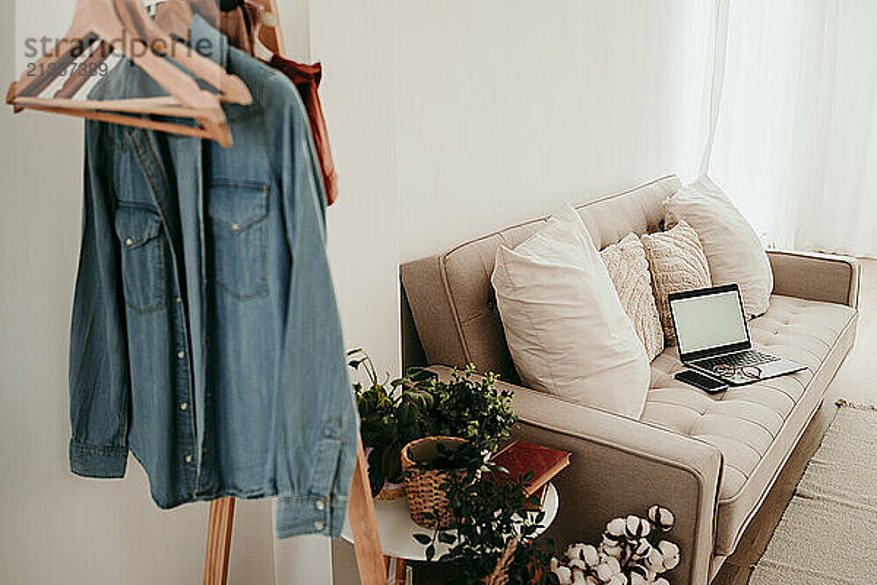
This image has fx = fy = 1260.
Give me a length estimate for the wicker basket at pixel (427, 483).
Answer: 0.18 metres end to end.
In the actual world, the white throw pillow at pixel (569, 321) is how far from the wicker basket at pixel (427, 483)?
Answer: My estimate is 0.71 metres.
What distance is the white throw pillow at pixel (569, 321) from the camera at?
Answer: Roughly 3.04 metres.
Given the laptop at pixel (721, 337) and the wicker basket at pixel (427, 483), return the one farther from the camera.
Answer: The laptop is further.
